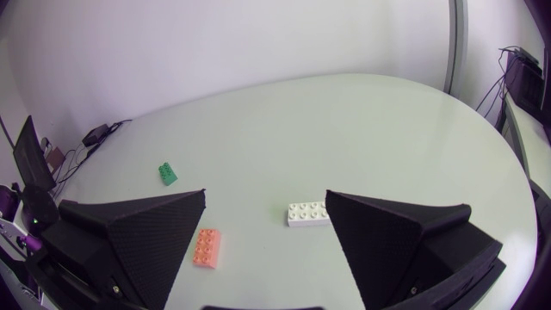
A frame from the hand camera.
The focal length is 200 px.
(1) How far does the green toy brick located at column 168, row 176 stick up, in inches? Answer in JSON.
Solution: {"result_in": 0.9}
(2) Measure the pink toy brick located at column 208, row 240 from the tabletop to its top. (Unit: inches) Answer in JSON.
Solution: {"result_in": 0.9}
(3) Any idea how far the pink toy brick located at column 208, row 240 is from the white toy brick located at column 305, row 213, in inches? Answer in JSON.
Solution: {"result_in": 6.0}
